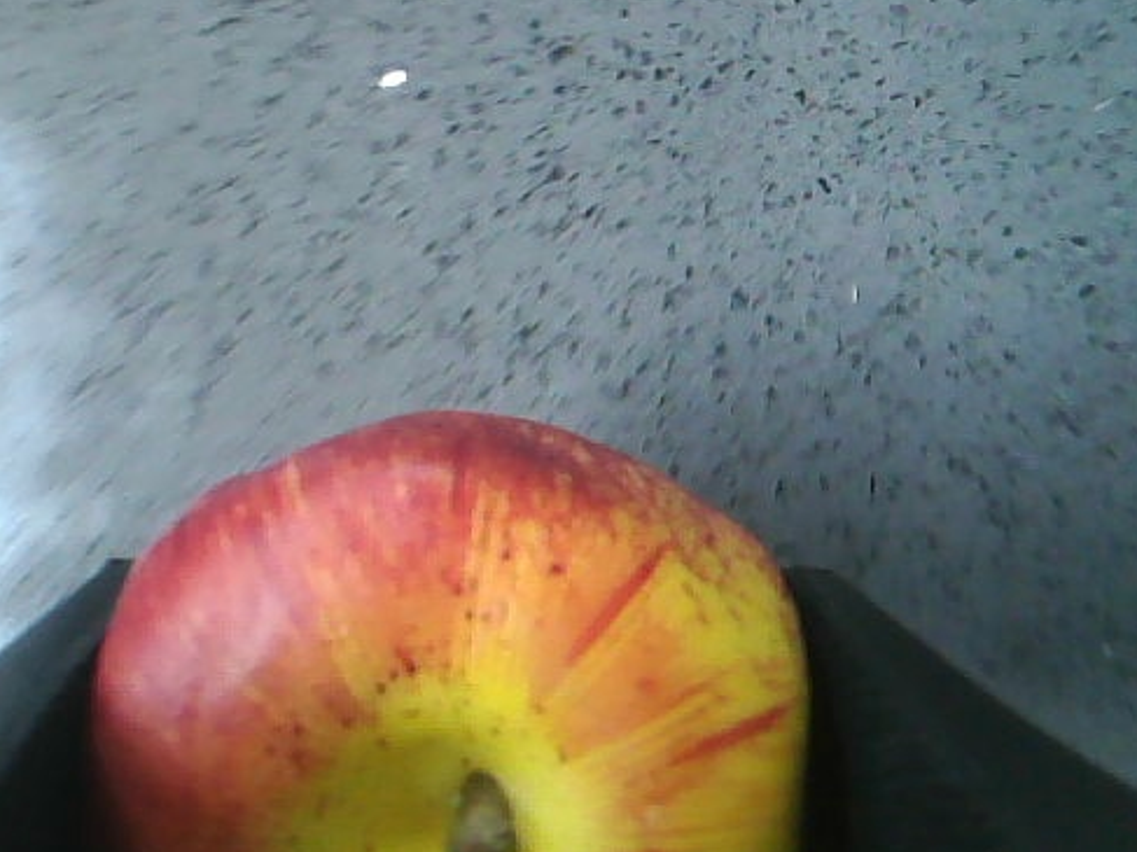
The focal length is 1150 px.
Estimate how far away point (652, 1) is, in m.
0.229
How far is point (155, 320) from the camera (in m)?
0.231
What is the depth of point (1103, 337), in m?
0.222
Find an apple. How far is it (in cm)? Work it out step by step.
Location: (449, 687)
Edge pixels: (96, 683), (806, 683)
Apparent span = 806 - 96 = 710 px
Physical span ≈ 5.9 cm
Distance = focal length × physical span / apparent span = 1150 × 5.9 / 710 = 9.6 cm
